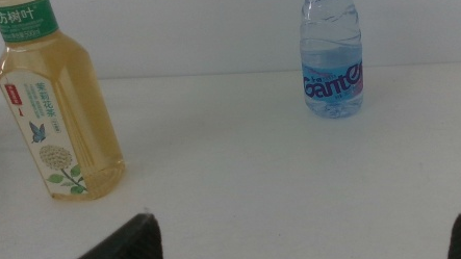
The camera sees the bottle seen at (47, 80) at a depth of 36.1 centimeters.
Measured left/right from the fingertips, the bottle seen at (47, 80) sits 18.5 centimeters left.
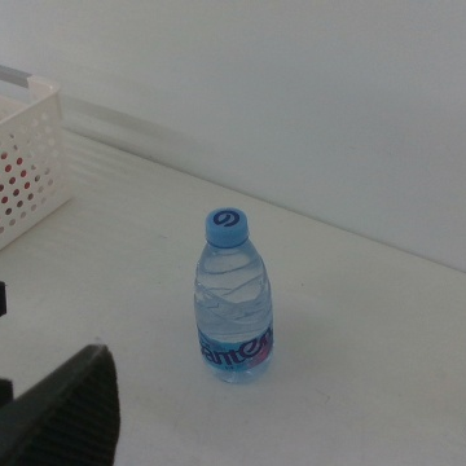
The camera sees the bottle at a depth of 44.5 centimeters.
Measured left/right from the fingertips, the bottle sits 3.1 centimeters left.
